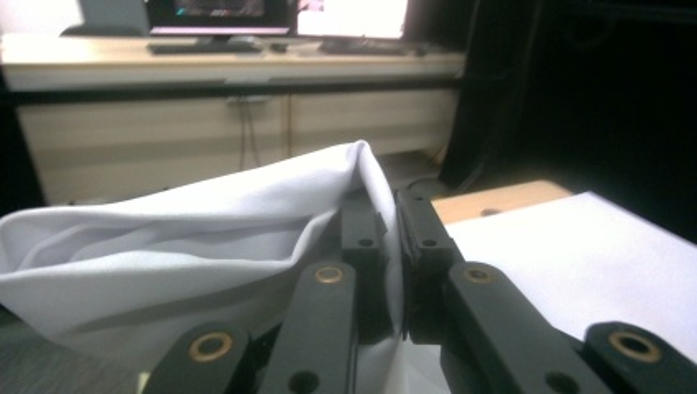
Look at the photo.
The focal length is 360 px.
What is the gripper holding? a folded piece of white cloth
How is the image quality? The image is somewhat soft and grainy, with an overexposed screen in the background.
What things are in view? gripper, white cloth, desk, two screens, keyboard
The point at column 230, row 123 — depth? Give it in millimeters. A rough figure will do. 1387
